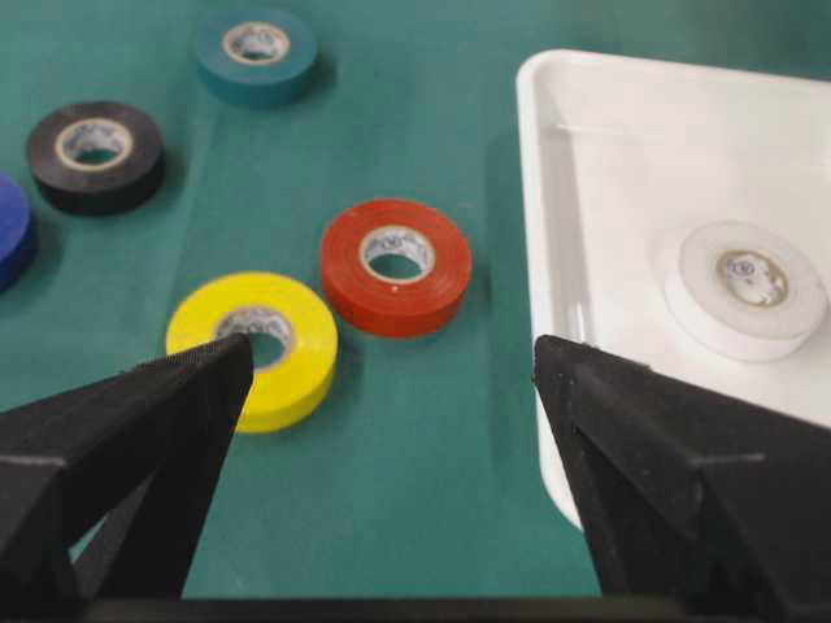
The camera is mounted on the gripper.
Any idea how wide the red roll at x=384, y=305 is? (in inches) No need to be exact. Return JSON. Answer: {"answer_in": 3}
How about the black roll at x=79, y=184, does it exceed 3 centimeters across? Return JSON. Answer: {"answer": true}
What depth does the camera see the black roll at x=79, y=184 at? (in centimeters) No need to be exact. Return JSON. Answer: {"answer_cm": 40}
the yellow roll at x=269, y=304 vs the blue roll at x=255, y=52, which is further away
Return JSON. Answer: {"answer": "blue roll"}
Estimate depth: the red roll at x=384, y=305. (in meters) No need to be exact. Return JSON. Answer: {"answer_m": 0.38}
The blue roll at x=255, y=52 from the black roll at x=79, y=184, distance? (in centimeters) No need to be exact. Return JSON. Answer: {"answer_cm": 15}
